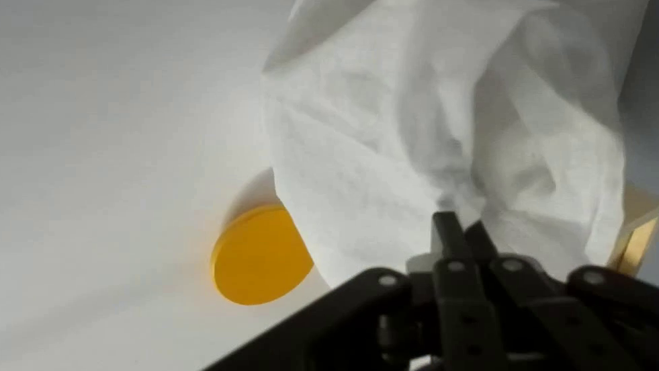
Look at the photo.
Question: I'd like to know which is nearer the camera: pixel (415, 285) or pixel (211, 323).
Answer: Pixel (415, 285).

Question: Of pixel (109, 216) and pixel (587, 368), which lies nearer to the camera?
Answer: Pixel (587, 368).

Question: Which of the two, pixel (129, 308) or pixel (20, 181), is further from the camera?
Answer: Pixel (129, 308).

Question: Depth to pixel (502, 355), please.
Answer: Roughly 3 in.

